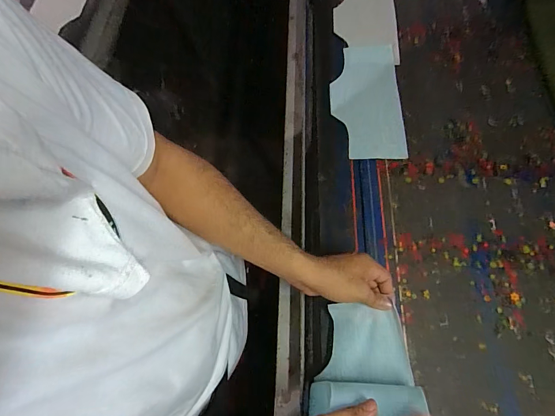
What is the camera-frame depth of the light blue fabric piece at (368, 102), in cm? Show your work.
Edges: (356, 46), (373, 159)
Physical size across the view ≈ 22.4 cm
Size in the image = √((373 - 356)² + (159 - 46)²) = 114 px
Focal length ≈ 320 px
Depth = focal length · physical size / size in the image = 320 · 22.4 / 114 = 62.9 cm
